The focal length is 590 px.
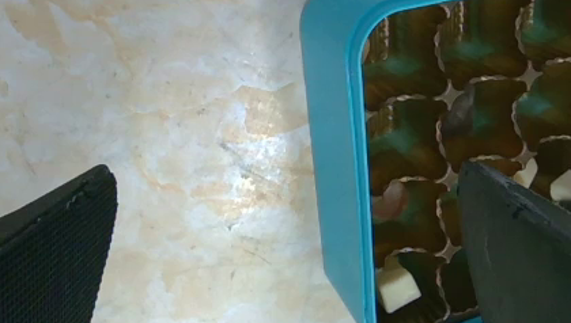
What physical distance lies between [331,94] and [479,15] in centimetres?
8.0

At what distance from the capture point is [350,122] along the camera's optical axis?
24.5 centimetres

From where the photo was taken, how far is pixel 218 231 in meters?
0.31

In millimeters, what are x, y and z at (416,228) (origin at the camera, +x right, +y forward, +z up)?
(67, 304, -34)

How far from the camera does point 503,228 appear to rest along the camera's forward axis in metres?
0.12

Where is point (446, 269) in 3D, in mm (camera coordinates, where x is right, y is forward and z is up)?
(85, 316, -56)

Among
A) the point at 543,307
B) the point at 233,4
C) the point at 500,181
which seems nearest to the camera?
the point at 543,307

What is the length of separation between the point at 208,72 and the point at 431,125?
11.1 centimetres

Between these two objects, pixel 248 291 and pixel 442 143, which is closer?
pixel 442 143

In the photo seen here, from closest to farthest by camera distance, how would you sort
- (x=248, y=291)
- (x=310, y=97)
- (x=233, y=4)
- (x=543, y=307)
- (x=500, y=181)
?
(x=543, y=307) < (x=500, y=181) < (x=233, y=4) < (x=310, y=97) < (x=248, y=291)

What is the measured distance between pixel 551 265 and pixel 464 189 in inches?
1.92

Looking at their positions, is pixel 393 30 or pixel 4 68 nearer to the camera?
pixel 4 68

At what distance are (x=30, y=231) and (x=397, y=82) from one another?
0.682 feet

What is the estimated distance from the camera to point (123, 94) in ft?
0.86

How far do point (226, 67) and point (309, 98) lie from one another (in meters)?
0.04

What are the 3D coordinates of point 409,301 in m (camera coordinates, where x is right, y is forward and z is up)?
(0.066, 0.321, -0.074)

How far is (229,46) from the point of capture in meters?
0.27

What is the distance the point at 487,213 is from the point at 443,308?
0.21 metres

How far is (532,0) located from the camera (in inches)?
10.01

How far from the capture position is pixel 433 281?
12.56 inches

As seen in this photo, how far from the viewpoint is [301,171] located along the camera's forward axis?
311 millimetres

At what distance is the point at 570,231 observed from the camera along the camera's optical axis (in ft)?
0.33

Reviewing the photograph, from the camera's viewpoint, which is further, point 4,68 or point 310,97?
point 310,97
